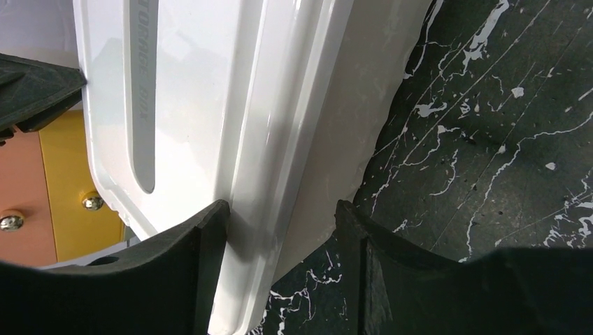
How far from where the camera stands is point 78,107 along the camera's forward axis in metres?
0.30

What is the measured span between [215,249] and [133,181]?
117 millimetres

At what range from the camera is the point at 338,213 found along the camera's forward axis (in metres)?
0.13

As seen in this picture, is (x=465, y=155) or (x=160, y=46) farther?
(x=465, y=155)

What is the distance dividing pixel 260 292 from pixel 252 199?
0.185 feet

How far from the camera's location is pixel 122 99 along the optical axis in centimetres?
18.6

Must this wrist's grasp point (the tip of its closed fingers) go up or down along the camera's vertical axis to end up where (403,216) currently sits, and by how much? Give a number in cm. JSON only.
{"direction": "down", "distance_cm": 2.1}

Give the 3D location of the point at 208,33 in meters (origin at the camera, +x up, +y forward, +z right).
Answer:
(0.054, 0.118, -0.035)

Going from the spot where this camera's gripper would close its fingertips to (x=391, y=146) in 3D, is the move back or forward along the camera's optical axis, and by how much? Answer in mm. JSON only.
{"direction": "forward", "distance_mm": 95}

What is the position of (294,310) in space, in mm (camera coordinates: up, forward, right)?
(-172, 372, -4)

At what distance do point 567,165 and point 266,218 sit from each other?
17.9cm

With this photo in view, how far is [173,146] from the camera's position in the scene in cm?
15.8

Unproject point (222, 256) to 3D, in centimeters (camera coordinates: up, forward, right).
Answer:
(-3.8, 13.2, -3.3)

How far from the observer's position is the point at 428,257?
0.08 metres

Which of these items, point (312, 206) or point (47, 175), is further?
point (47, 175)

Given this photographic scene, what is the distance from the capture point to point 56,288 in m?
0.04

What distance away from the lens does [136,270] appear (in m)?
0.06

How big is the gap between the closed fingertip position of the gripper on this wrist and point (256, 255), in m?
0.03

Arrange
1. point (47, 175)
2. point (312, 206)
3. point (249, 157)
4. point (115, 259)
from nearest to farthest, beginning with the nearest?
point (115, 259)
point (249, 157)
point (312, 206)
point (47, 175)

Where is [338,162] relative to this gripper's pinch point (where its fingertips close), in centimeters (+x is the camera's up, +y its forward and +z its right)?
(2.3, 4.1, 3.4)

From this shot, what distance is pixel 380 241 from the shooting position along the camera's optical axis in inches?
3.54

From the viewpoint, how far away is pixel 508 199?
199 millimetres

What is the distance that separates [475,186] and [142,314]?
215 millimetres

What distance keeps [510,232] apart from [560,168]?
0.167 ft

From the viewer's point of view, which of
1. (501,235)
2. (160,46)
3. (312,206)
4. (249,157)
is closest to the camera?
(249,157)

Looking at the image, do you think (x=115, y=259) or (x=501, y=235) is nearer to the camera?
(x=115, y=259)

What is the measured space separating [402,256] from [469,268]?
1.42 inches
